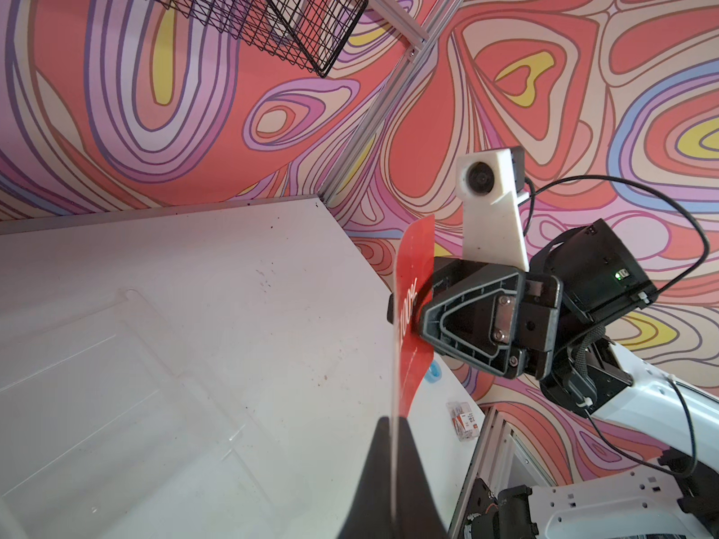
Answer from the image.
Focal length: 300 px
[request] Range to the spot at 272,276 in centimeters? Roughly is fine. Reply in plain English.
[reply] Roughly 62 centimetres.
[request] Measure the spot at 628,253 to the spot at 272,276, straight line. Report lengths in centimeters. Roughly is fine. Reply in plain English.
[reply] 55 centimetres
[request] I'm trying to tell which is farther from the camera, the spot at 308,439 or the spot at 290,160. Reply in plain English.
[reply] The spot at 290,160 is farther.
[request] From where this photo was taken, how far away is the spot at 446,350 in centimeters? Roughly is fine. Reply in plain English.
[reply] Looks like 17 centimetres.
